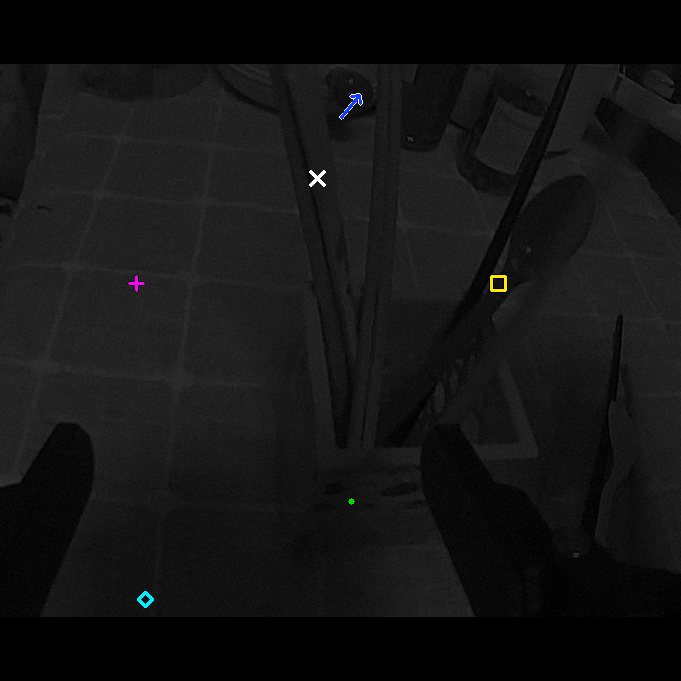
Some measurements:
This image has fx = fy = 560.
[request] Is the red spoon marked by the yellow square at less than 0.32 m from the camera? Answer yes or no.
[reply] yes
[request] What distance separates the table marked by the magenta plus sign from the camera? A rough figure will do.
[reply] approximately 0.30 m
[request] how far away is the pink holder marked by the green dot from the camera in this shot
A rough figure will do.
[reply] approximately 0.20 m
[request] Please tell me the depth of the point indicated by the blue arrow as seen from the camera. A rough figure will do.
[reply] approximately 0.39 m
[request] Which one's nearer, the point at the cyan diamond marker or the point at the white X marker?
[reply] the point at the white X marker
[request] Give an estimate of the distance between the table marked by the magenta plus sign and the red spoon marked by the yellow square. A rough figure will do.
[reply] approximately 0.20 m
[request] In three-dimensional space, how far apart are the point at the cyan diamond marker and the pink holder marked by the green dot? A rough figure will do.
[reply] approximately 0.10 m
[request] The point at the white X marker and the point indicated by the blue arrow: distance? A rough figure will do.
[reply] approximately 0.26 m
